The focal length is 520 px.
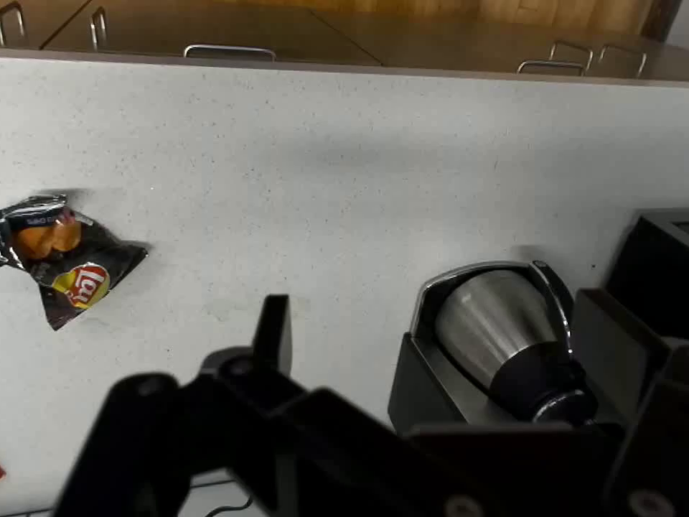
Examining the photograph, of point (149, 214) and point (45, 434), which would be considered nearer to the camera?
point (149, 214)

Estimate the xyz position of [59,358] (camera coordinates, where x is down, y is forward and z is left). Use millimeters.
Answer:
(120, 620, 341)

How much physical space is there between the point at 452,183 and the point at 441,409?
27.9 centimetres

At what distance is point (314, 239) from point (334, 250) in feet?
0.105

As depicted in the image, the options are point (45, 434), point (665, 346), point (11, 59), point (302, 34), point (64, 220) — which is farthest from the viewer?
point (302, 34)

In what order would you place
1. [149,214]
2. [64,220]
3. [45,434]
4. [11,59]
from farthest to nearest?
[45,434]
[149,214]
[64,220]
[11,59]

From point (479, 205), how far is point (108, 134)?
0.435 metres

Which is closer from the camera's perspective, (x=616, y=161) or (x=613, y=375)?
(x=613, y=375)

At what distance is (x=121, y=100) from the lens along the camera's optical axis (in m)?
0.486

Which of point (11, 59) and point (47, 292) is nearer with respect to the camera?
point (11, 59)

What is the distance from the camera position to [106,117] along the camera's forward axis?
49.1 cm

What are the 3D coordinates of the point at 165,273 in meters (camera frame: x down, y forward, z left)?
(0.017, 0.596, 0.205)

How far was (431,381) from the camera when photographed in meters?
0.675

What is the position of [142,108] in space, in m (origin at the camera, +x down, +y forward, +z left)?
(-0.143, 0.496, 0.193)

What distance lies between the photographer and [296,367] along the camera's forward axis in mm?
731

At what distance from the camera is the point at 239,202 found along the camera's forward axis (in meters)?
0.574

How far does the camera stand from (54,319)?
1.772 ft

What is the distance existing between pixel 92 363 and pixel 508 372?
19.74 inches

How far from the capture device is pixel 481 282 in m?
0.702

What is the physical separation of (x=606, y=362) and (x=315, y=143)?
457mm

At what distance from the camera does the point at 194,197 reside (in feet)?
1.827

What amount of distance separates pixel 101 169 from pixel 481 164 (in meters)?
0.423

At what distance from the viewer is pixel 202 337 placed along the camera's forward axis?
659mm
